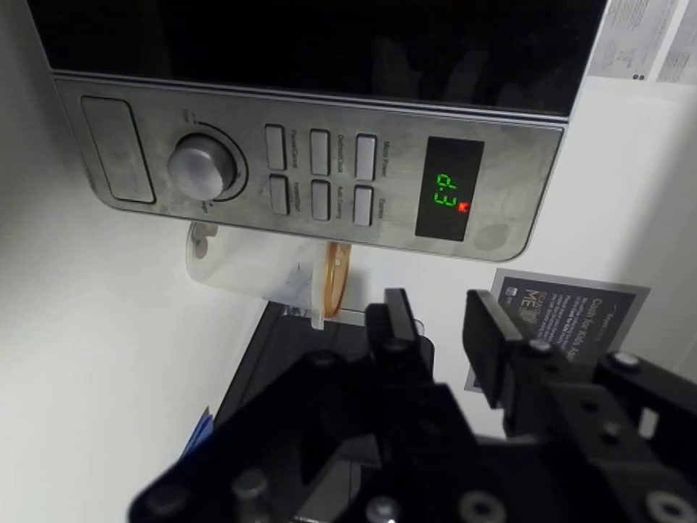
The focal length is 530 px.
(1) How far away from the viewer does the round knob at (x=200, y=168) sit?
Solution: 251 mm
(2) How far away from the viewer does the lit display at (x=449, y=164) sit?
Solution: 235 mm
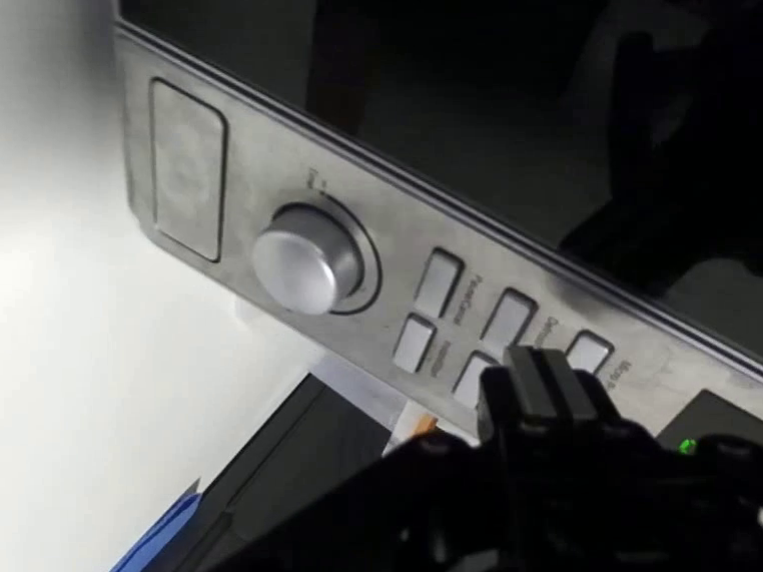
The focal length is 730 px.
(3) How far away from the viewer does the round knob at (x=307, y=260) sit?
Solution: 202 mm
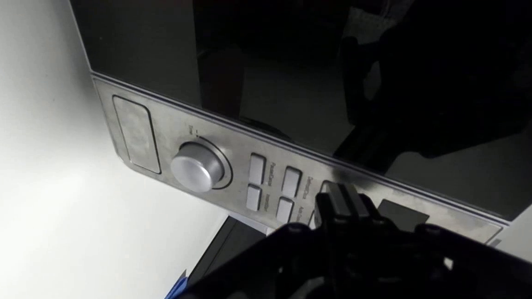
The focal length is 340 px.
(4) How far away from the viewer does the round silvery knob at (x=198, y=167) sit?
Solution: 198 mm
